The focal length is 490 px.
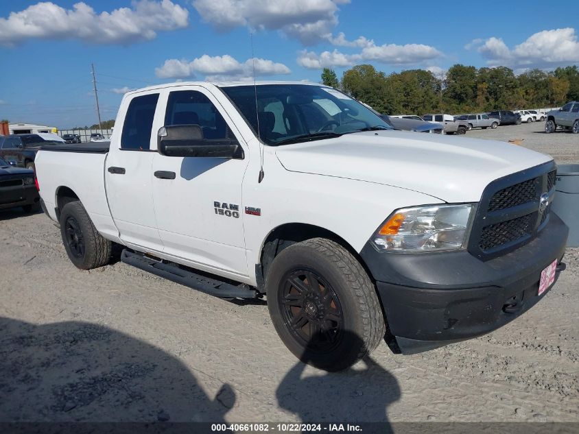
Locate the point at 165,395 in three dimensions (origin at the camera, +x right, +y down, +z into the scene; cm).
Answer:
(-81, 116, 322)

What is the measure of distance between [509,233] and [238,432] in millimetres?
2019

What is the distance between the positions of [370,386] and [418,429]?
0.51 m

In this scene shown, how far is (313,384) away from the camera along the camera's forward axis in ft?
10.8

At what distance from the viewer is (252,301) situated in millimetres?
4672

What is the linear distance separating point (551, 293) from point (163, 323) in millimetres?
3513

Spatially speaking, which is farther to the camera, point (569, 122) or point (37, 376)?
point (569, 122)

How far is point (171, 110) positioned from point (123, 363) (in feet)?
7.22

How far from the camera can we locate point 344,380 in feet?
10.9

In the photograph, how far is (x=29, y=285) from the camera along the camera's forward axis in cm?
554

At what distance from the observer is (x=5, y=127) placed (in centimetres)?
6821

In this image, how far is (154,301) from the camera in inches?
193

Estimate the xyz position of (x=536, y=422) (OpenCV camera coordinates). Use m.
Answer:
(1.39, 1.15, 2.78)

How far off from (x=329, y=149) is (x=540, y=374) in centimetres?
204

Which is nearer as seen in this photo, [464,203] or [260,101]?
[464,203]

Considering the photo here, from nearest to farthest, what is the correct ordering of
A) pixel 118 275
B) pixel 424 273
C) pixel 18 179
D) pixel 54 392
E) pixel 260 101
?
pixel 424 273 → pixel 54 392 → pixel 260 101 → pixel 118 275 → pixel 18 179

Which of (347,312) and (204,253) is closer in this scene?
(347,312)

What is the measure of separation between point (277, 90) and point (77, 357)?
107 inches

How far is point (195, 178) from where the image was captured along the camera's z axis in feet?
13.1

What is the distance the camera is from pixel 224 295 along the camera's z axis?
3932mm

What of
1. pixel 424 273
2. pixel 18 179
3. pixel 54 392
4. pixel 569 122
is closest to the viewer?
pixel 424 273

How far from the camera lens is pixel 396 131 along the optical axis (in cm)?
424

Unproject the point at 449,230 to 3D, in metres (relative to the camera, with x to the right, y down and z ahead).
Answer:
(0.91, 0.07, 2.80)
